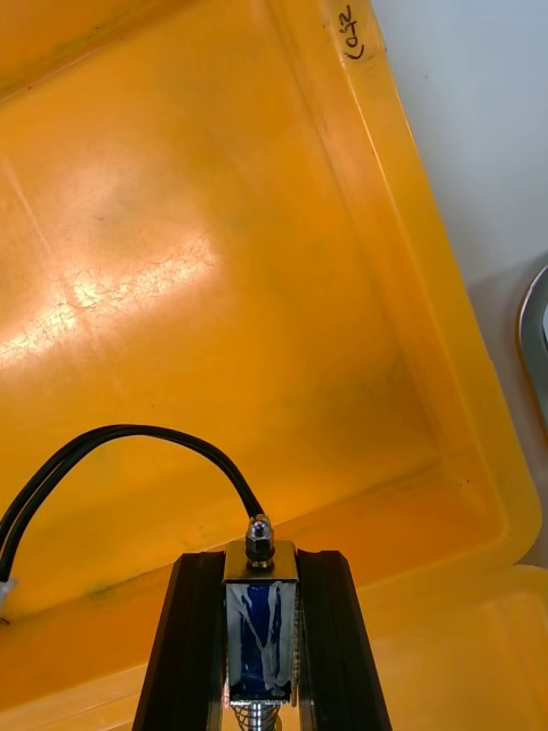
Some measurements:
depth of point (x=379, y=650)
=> roughly 28.8 centimetres
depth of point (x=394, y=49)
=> roughly 21.2 centimetres
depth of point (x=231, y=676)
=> roughly 9.0 centimetres
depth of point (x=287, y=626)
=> roughly 8.9 centimetres
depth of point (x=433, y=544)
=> roughly 20.8 centimetres
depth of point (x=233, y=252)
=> roughly 23.3 centimetres
